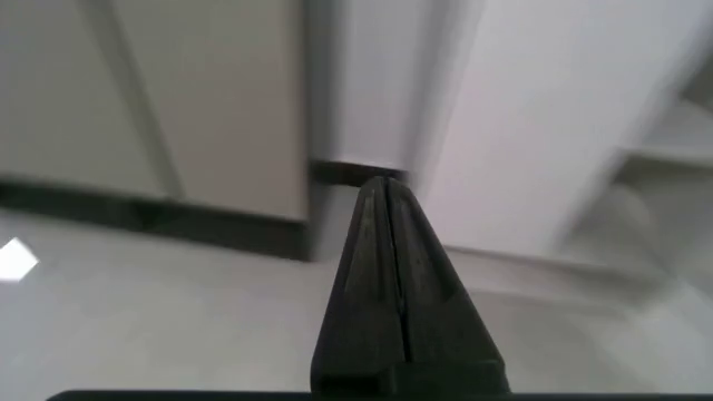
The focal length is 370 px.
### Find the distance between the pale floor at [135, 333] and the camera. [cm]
58.3

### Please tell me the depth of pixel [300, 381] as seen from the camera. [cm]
54.5

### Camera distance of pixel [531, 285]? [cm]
65.2

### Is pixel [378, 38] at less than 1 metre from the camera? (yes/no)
yes

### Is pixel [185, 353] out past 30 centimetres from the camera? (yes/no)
yes

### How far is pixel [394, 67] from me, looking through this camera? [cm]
62.4

